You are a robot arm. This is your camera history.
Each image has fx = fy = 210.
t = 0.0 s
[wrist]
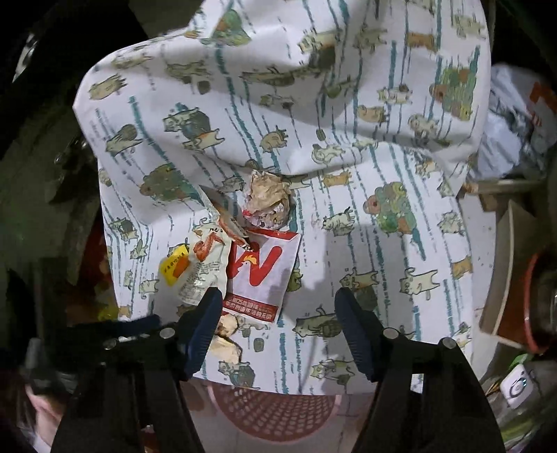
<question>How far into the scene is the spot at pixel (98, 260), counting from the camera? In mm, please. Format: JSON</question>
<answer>{"estimate_mm": 467}</answer>
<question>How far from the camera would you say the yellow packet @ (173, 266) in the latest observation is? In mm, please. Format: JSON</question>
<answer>{"estimate_mm": 287}</answer>
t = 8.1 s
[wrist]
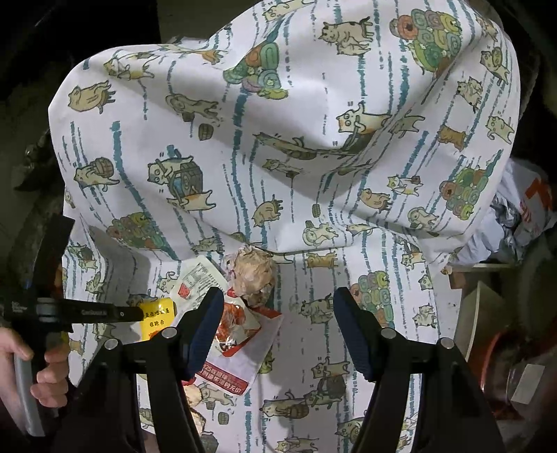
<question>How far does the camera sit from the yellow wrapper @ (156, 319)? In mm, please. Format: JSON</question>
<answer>{"estimate_mm": 225}</answer>
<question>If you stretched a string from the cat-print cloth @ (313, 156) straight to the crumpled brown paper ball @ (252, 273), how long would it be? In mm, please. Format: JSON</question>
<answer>{"estimate_mm": 126}</answer>
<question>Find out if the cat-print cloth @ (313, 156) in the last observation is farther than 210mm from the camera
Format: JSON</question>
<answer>{"estimate": false}</answer>
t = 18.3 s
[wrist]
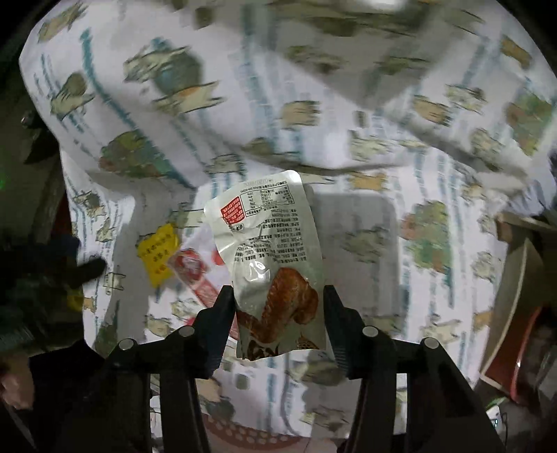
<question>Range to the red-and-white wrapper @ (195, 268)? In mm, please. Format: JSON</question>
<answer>{"estimate_mm": 215}</answer>
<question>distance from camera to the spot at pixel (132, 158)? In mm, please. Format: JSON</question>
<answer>{"estimate_mm": 154}</answer>
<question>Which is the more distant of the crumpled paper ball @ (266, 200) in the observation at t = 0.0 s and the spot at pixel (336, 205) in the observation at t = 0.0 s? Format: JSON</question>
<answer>{"estimate": "spot at pixel (336, 205) in the observation at t = 0.0 s"}</answer>
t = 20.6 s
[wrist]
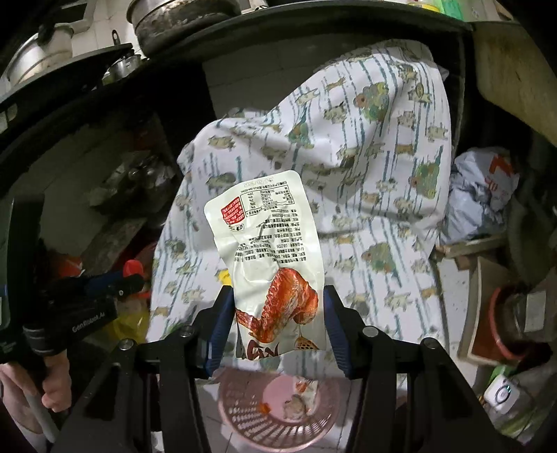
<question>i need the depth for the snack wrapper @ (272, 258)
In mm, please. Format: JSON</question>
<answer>{"estimate_mm": 122}</answer>
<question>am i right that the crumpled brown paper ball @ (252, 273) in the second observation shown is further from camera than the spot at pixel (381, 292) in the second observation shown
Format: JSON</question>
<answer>{"estimate": false}</answer>
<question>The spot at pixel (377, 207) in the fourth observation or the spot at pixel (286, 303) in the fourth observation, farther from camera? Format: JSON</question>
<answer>{"estimate": "spot at pixel (377, 207) in the fourth observation"}</answer>
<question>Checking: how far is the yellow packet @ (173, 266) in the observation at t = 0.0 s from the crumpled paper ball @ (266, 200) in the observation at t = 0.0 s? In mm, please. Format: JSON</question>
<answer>{"estimate_mm": 173}</answer>
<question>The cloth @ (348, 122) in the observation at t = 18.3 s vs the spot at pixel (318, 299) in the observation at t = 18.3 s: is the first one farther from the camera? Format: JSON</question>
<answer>{"estimate": true}</answer>
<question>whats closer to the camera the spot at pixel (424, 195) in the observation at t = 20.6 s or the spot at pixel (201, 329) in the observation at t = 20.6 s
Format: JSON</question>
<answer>{"estimate": "spot at pixel (201, 329) in the observation at t = 20.6 s"}</answer>
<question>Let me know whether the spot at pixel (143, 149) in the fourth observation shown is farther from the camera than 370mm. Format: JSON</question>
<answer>{"estimate": true}</answer>
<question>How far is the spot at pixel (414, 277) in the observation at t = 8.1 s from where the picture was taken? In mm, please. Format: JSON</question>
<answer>{"estimate_mm": 256}</answer>
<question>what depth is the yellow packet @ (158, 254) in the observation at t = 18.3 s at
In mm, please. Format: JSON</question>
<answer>{"estimate_mm": 228}</answer>
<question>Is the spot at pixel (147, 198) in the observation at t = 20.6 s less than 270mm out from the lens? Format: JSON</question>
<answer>{"estimate": false}</answer>
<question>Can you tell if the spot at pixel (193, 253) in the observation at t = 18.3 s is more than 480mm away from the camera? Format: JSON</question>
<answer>{"estimate": false}</answer>
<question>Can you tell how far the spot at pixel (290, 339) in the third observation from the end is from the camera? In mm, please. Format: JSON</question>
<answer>{"estimate_mm": 223}</answer>
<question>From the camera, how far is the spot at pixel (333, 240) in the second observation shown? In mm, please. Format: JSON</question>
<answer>{"estimate_mm": 258}</answer>
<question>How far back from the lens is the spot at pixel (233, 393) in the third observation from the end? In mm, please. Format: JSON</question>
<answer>{"estimate_mm": 185}</answer>
